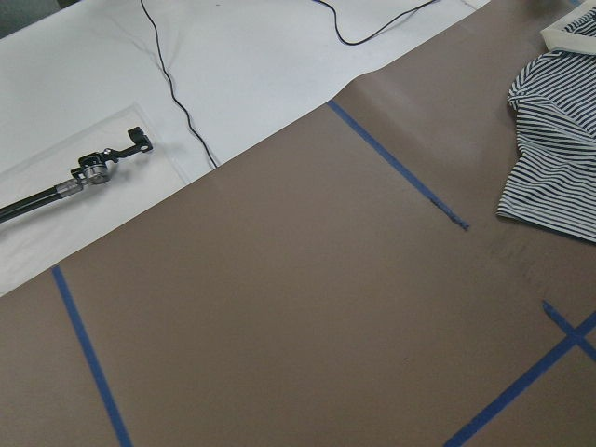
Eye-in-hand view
camera distance difference the surface at (186, 60) vs the surface at (187, 219): 29 cm
the surface at (182, 318) z-depth: 46 cm
measured distance the surface at (403, 420) to the surface at (465, 111): 39 cm
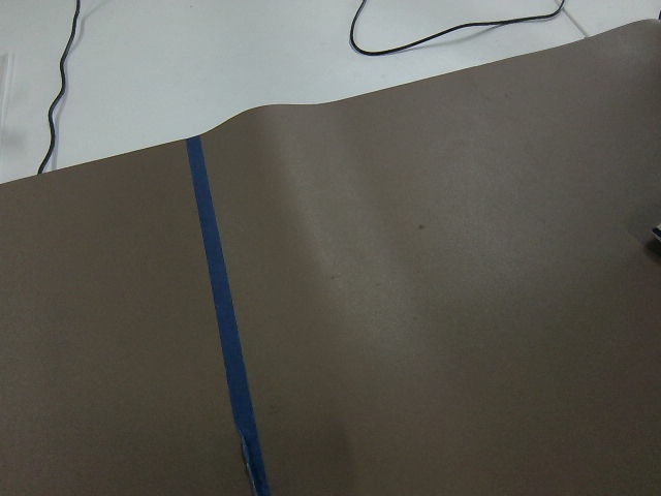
camera distance difference the surface at (169, 80) vs the surface at (346, 174): 21 cm
the surface at (223, 64) z-depth: 52 cm
measured distance the surface at (479, 210) to the surface at (510, 193): 2 cm
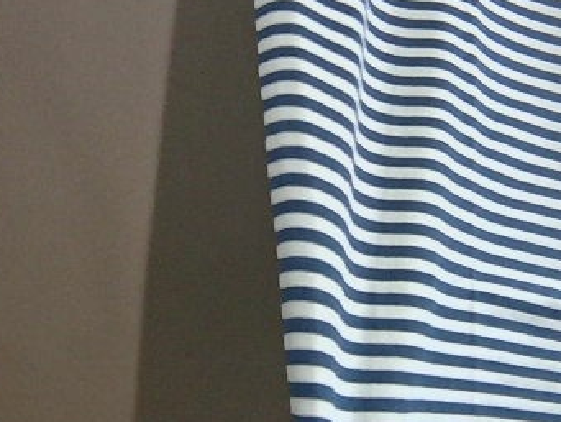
the surface at (424, 207) z-depth: 22 cm
measured distance the surface at (114, 86) to the surface at (205, 222): 5 cm
